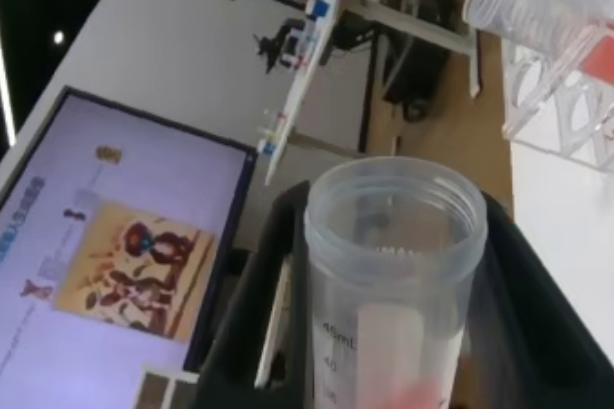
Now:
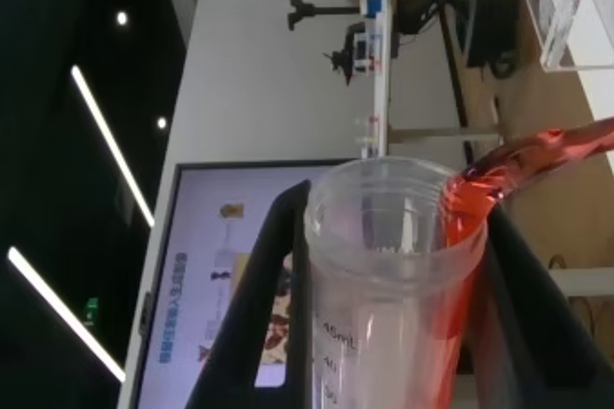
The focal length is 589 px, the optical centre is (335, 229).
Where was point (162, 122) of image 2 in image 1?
[60, 37]
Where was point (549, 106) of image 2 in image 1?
[443, 162]
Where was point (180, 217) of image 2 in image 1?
[50, 141]
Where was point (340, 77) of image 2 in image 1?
[262, 63]
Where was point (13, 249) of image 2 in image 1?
out of view
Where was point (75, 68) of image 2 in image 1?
out of view
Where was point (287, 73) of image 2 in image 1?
[210, 39]
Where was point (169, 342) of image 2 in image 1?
out of view
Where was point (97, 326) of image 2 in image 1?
out of view
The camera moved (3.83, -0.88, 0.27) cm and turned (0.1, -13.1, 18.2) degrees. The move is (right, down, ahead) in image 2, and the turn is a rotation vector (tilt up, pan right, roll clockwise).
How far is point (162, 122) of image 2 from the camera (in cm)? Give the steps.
In image 1: (60, 37)
Lens distortion: small
With the camera's turn undone = (60, 37) rotated by (-0.1, 13.1, -18.2) degrees = (168, 121)
Shift in x = 168 − 162 = 6 px, too small to triangulate
Estimated depth ≈ 618.7 cm
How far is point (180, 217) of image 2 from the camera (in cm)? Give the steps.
In image 1: (50, 141)
Lens distortion: small
With the camera's turn undone = (50, 141) rotated by (-0.1, 13.1, -18.2) degrees = (189, 215)
Shift in x = 189 − 180 = 9 px, too small to triangulate
Estimated depth ≈ 340.2 cm
